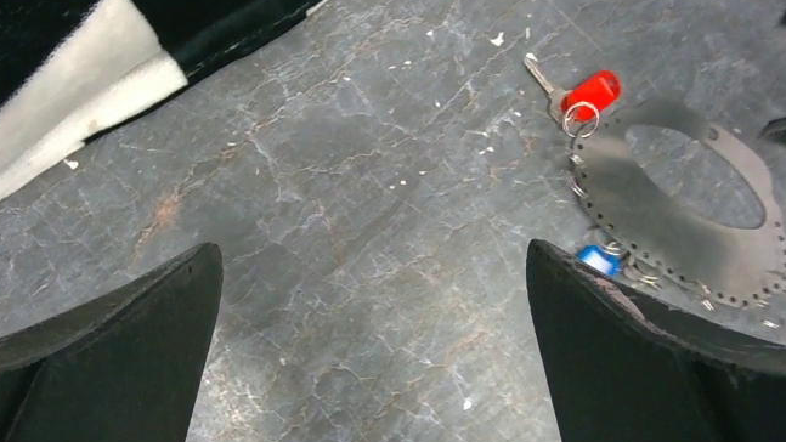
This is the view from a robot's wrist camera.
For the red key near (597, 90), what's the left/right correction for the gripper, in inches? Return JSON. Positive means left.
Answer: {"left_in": -5.7}
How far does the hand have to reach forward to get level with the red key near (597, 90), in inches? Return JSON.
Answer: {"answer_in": 7.3}
